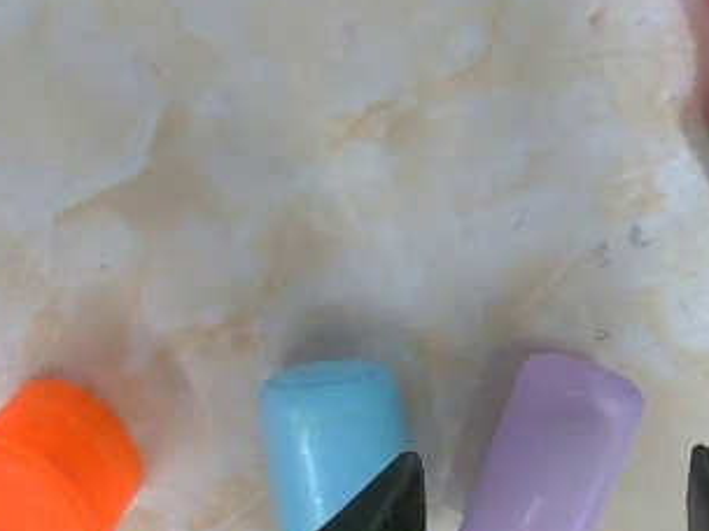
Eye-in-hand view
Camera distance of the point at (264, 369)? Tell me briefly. Roughly 18.5 cm from the viewpoint.
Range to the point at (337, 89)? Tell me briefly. Close to 17.7 cm.
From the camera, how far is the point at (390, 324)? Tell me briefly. Somewhere near 18.4 cm.
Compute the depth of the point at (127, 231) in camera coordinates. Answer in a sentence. Its depth is about 18.1 cm.
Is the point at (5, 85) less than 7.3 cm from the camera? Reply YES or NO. NO.
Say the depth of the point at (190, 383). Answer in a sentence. I'd estimate 18.6 cm.
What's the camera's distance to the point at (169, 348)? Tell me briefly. Close to 18.5 cm.
